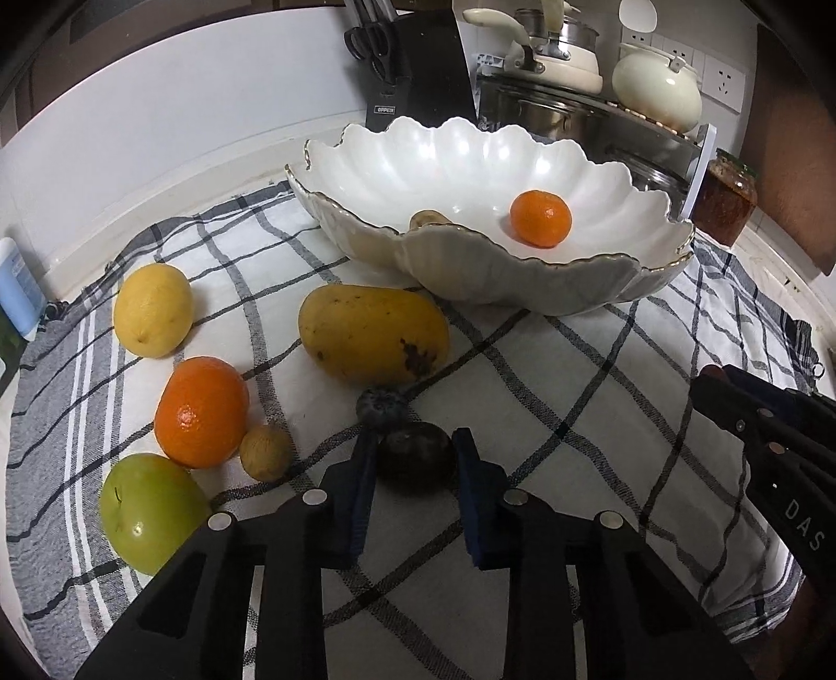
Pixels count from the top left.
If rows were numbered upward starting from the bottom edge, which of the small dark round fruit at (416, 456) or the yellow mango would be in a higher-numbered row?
the yellow mango

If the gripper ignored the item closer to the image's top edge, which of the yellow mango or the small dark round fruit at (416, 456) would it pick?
the small dark round fruit

